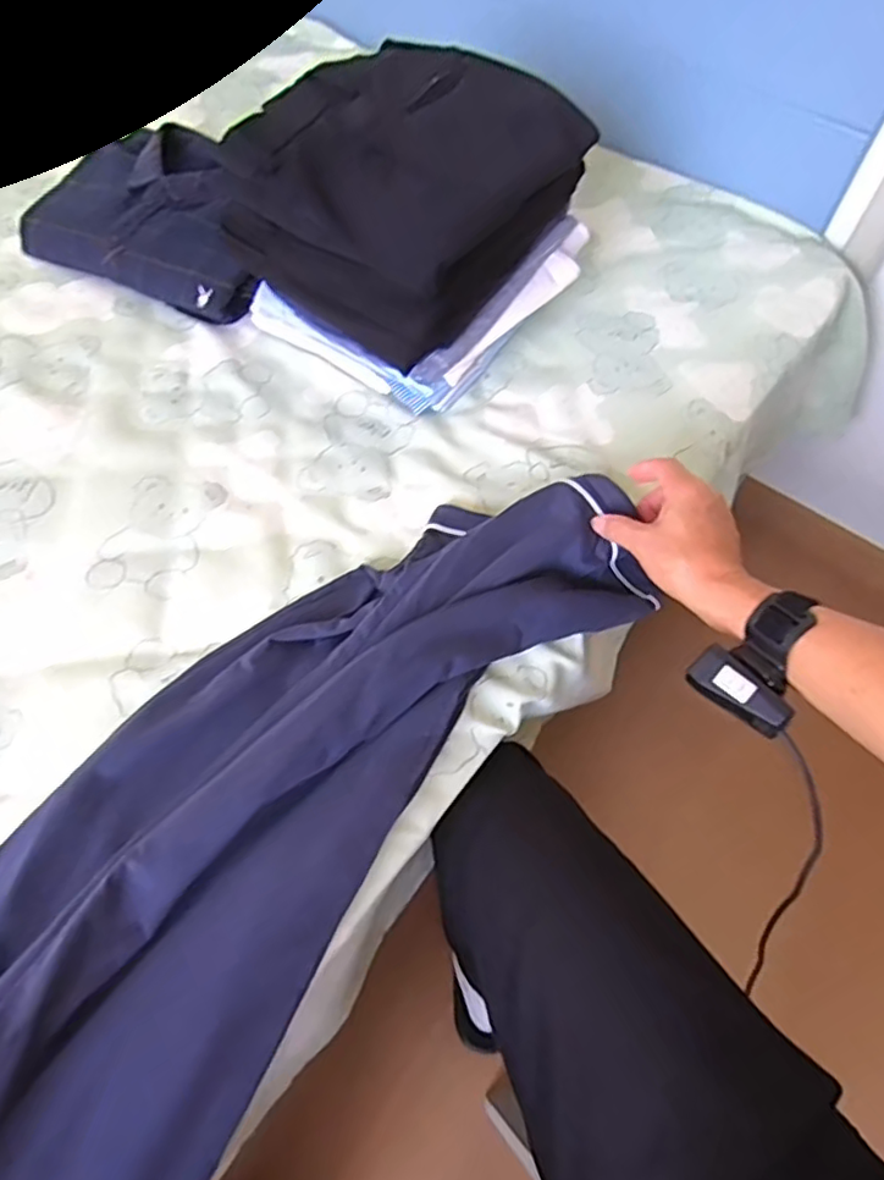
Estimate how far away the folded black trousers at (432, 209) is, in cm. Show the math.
Endpoints: (498, 61), (286, 303)
Physical size ≈ 32.0 cm
Size in pixels = sqrt((498 - 286)^2 + (303 - 61)^2) = 322 px
Focal length ≈ 710 px
Distance = focal length * physical size / size in pixels = 710 * 32.0 / 322 = 70.6 cm
